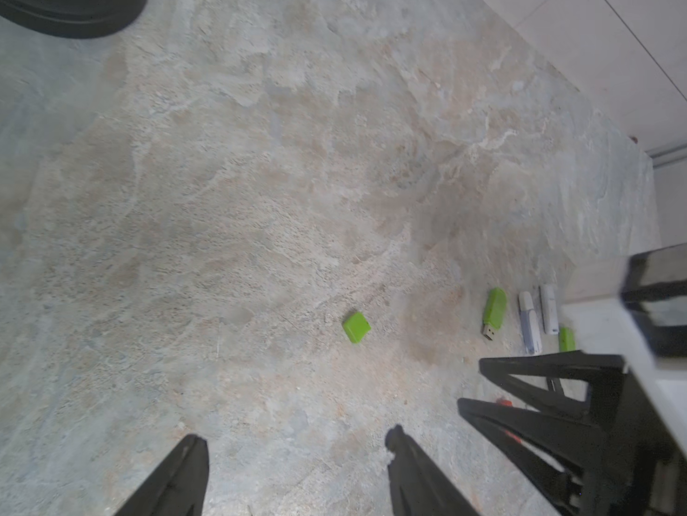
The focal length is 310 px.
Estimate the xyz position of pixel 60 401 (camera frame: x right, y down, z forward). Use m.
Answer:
(-0.146, 0.069, 0.139)

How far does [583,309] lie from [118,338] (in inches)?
9.10

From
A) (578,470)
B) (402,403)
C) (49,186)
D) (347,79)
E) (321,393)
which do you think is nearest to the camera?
(49,186)

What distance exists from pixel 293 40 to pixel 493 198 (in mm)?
267

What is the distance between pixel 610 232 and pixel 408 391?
0.474 m

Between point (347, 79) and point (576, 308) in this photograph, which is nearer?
point (576, 308)

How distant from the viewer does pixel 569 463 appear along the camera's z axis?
7.05 inches

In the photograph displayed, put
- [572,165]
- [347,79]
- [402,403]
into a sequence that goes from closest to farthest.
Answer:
[402,403] < [347,79] < [572,165]

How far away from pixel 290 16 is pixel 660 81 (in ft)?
2.012

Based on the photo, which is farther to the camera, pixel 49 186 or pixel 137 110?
pixel 137 110

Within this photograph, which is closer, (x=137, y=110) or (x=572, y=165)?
(x=137, y=110)

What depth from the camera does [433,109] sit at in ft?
1.150

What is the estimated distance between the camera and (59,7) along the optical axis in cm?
15.9

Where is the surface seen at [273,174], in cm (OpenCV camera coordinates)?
(-5.5, -5.8, 23.1)

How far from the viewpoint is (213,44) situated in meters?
0.219

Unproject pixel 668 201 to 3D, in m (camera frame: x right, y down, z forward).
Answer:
(0.600, -0.097, 0.686)

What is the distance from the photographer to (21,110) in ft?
0.489

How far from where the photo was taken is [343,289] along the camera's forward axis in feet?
0.821

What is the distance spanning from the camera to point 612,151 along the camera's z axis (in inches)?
23.70

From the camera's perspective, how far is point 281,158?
0.775 ft

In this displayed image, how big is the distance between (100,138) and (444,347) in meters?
0.308

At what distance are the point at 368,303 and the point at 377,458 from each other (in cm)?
11.1

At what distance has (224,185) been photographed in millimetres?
208
